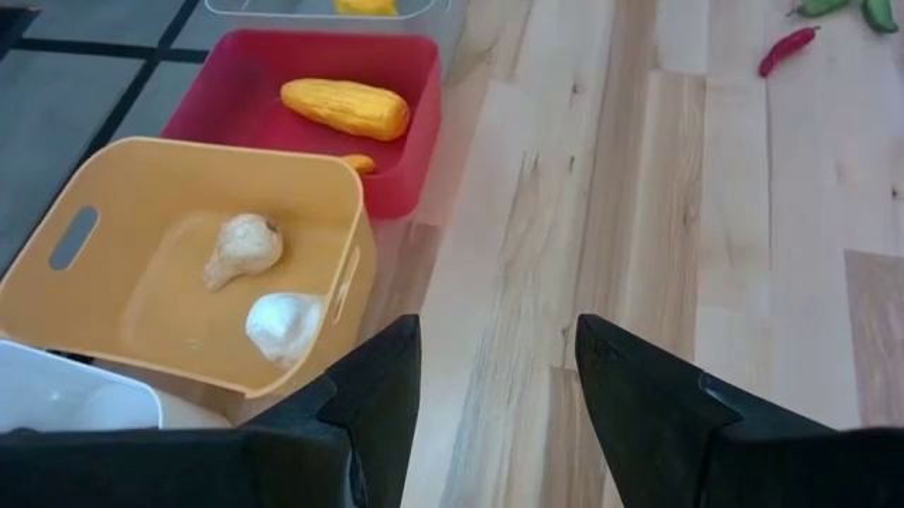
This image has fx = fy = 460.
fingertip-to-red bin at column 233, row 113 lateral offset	left 201 mm
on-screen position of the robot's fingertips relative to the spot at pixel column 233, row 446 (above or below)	above
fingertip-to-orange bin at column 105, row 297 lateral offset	left 258 mm
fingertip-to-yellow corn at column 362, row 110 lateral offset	left 84 mm
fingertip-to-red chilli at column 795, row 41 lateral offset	right 259 mm
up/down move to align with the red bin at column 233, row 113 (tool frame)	up 40 mm
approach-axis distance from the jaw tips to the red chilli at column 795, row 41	303 mm
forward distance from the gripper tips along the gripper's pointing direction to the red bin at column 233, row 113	309 mm
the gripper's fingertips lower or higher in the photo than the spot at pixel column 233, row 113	lower
